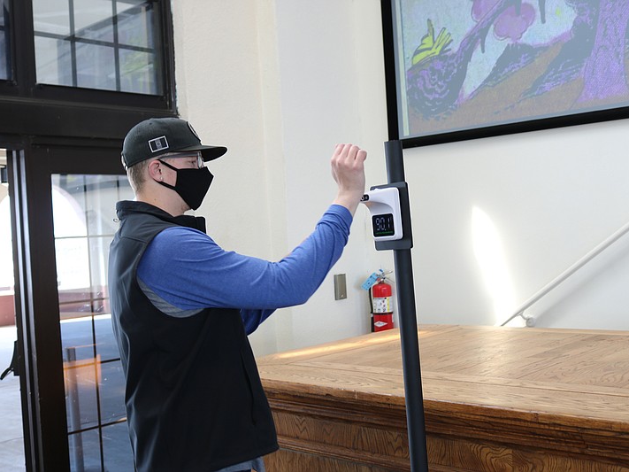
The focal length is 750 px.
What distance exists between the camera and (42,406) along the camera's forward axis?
9.27 feet

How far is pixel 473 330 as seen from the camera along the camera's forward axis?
2.91 metres

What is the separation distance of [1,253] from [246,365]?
14809 millimetres

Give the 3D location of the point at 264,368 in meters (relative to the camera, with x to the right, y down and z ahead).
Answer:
(-0.15, 0.41, 2.31)

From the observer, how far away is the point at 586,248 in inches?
132

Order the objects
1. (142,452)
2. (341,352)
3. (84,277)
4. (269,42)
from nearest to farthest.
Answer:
(142,452)
(341,352)
(84,277)
(269,42)

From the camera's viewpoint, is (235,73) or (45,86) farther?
(235,73)

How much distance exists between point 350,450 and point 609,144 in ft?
6.63

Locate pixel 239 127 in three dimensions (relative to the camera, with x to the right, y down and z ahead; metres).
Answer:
(-0.36, -0.51, 3.56)

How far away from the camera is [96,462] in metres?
3.08

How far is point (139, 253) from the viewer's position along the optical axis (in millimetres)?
1433

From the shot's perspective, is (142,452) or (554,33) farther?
(554,33)

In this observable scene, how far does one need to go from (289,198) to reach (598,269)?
1469 millimetres

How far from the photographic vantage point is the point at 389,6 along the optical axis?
3986 millimetres

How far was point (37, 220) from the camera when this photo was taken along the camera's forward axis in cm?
284

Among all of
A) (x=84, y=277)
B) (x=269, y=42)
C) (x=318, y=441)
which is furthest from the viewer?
(x=269, y=42)

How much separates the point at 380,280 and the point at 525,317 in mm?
810

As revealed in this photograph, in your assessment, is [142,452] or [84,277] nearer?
[142,452]

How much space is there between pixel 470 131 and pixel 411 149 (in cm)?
37

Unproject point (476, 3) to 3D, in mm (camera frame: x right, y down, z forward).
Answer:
(796, -1140, 3666)

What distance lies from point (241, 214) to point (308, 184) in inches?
16.5

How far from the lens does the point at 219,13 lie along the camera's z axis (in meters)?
3.48

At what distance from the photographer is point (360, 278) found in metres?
4.09
